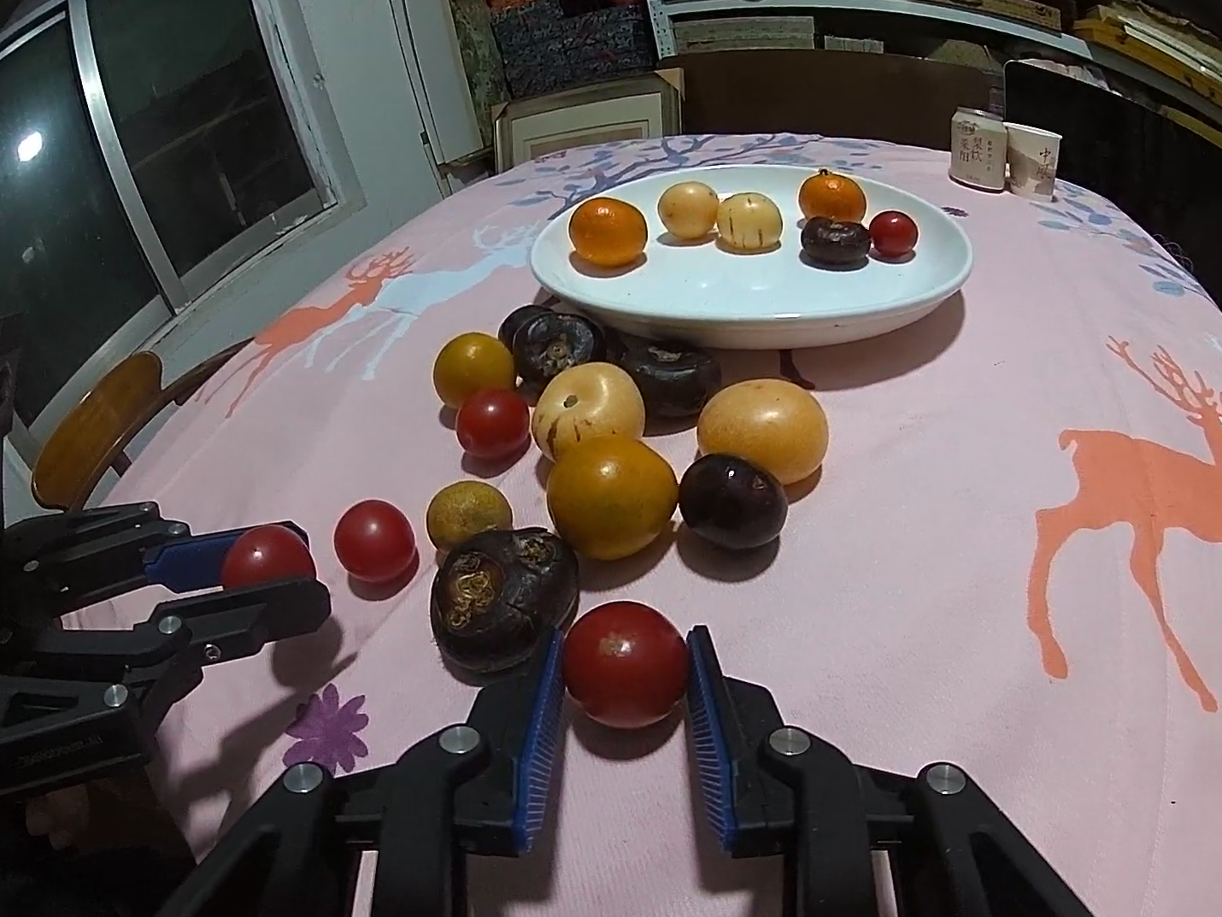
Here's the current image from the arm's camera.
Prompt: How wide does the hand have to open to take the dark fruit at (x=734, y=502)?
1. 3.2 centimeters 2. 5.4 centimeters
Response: 1. 3.2 centimeters

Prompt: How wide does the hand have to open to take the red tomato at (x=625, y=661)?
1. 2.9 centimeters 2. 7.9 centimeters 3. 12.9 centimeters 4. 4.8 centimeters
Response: 1. 2.9 centimeters

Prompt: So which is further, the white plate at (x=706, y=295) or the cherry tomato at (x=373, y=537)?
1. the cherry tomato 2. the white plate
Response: 2. the white plate

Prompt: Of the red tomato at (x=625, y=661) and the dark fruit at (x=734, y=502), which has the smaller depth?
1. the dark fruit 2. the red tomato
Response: 2. the red tomato

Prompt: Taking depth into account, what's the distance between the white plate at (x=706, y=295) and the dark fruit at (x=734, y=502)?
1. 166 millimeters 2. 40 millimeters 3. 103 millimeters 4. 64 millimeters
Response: 1. 166 millimeters

